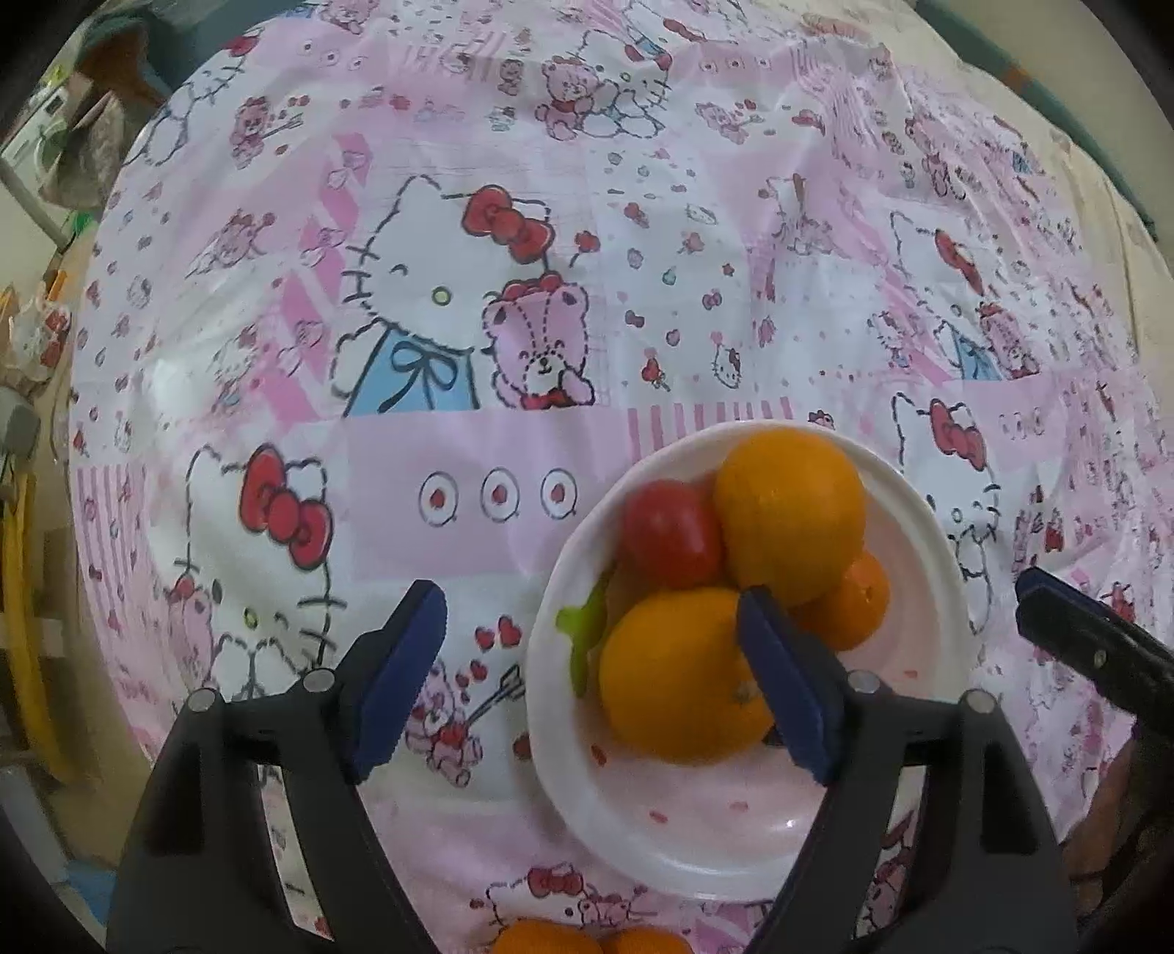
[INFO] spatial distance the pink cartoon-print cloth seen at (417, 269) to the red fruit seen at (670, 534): 15 centimeters
